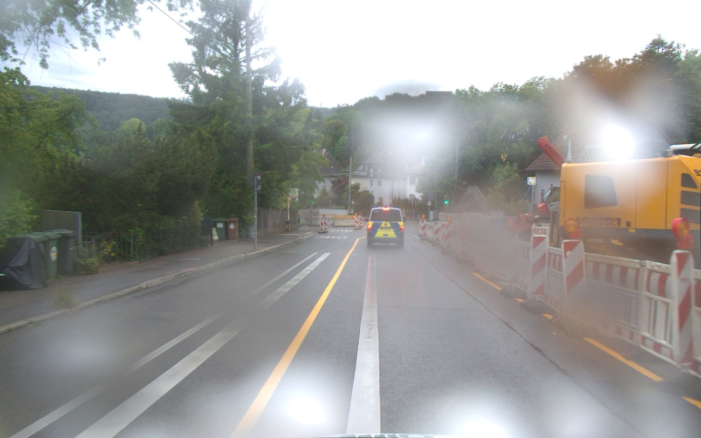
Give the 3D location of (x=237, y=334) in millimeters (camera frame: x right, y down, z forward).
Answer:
(-1539, 1479, 7663)

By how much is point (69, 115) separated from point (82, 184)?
17091 millimetres

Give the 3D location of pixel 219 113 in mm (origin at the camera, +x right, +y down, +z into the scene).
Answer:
(-6604, -4720, 28564)

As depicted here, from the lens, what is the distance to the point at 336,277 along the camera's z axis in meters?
15.3

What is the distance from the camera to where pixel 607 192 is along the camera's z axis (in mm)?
11628

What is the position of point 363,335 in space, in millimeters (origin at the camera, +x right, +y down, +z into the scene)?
(98, 1510, 7760)

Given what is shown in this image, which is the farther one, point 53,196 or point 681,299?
point 53,196

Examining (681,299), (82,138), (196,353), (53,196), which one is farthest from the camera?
(82,138)

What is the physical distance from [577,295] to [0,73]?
1464 cm

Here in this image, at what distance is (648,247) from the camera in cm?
1170

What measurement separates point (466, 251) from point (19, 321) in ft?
51.2

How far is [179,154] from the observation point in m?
21.2

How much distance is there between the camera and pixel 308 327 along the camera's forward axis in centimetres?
830

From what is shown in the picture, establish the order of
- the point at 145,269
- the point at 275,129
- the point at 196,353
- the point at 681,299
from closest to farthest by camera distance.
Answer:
the point at 681,299 → the point at 196,353 → the point at 145,269 → the point at 275,129

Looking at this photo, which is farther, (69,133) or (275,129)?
(69,133)

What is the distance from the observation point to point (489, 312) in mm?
10137

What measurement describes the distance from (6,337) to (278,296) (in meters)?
5.03

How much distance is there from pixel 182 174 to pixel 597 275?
14.5 meters

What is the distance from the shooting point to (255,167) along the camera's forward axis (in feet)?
102

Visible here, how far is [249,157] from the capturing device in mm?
31149

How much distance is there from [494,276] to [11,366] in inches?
476

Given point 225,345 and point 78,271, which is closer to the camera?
point 225,345

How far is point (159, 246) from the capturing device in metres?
20.0
